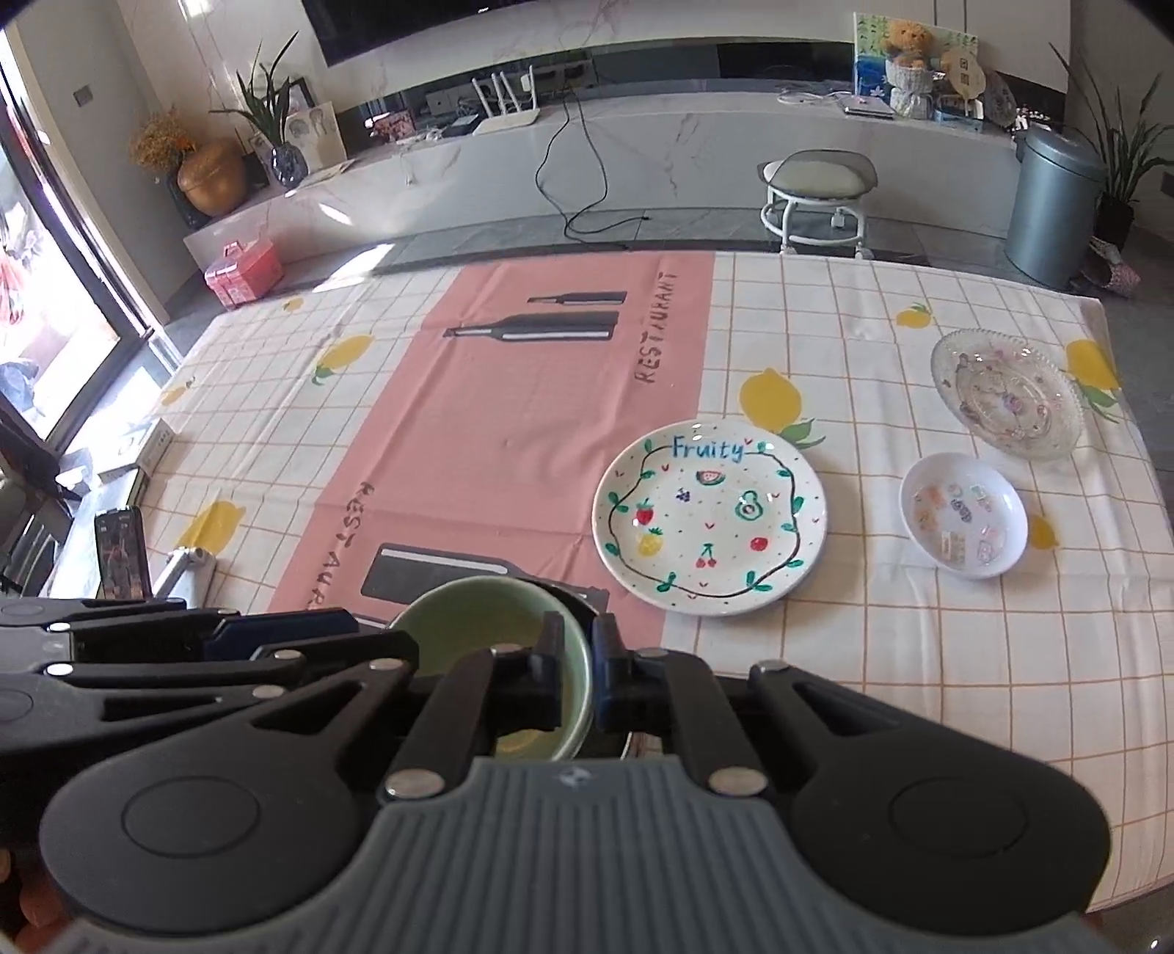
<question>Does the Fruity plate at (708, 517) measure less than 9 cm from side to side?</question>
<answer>No</answer>
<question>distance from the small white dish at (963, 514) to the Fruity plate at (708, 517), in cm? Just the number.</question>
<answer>17.0</answer>
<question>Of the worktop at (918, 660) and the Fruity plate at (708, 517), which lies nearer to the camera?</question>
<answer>worktop</answer>
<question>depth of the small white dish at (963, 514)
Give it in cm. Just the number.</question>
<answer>28.7</answer>
